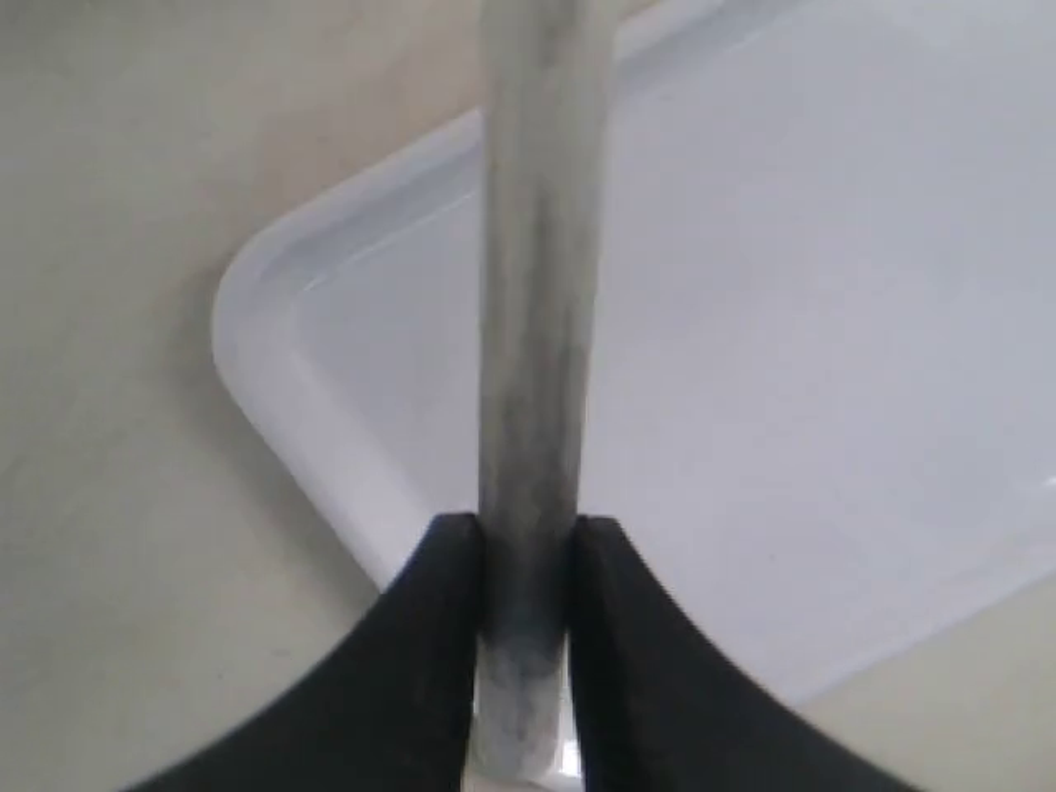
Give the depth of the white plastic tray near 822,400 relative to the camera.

217 millimeters

